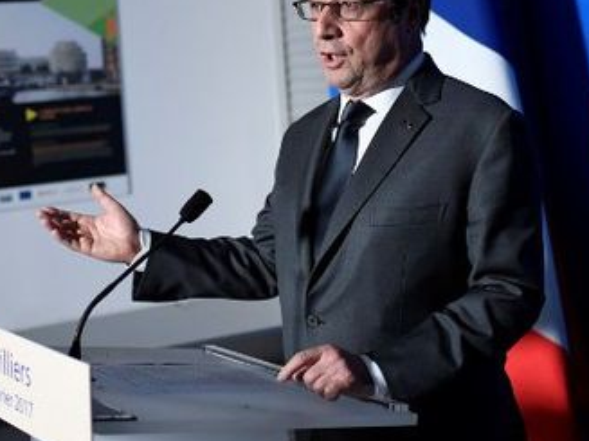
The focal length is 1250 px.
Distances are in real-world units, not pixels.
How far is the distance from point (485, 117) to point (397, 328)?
321 mm

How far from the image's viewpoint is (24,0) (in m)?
3.70

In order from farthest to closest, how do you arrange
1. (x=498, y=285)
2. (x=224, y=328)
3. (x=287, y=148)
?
(x=224, y=328)
(x=287, y=148)
(x=498, y=285)

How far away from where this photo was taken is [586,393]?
2.64 metres

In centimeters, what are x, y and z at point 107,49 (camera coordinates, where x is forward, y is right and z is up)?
(387, -58, 53)

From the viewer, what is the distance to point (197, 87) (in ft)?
13.3

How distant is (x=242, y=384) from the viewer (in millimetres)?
1641

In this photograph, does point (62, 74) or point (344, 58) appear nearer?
point (344, 58)

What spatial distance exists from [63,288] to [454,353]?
2.34 m

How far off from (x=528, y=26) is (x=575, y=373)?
0.76m

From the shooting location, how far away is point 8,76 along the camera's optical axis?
3693mm

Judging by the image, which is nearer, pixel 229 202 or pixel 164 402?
pixel 164 402

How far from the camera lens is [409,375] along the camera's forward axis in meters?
1.63

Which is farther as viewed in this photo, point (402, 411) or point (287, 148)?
point (287, 148)

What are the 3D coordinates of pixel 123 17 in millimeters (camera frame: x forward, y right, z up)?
(3898, -536, 637)

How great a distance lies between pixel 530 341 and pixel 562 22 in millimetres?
680

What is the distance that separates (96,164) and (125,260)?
6.35 feet

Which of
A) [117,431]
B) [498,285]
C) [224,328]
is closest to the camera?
[117,431]

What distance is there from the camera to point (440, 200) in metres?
1.76

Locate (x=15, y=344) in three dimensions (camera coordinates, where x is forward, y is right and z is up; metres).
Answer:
(1.48, -0.33, -0.15)

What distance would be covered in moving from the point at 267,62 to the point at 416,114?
95.9 inches

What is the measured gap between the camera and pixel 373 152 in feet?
5.96

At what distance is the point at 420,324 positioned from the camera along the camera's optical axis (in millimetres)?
1695
